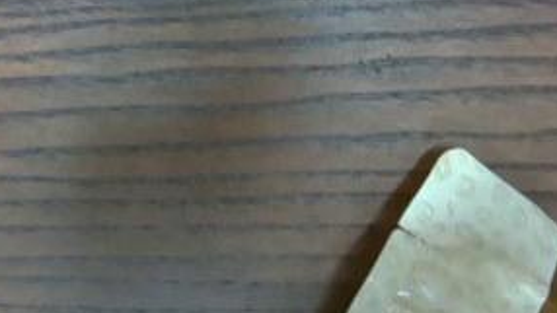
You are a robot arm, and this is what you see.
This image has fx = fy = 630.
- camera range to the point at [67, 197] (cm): 17
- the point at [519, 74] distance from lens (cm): 18
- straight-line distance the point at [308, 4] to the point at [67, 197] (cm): 8
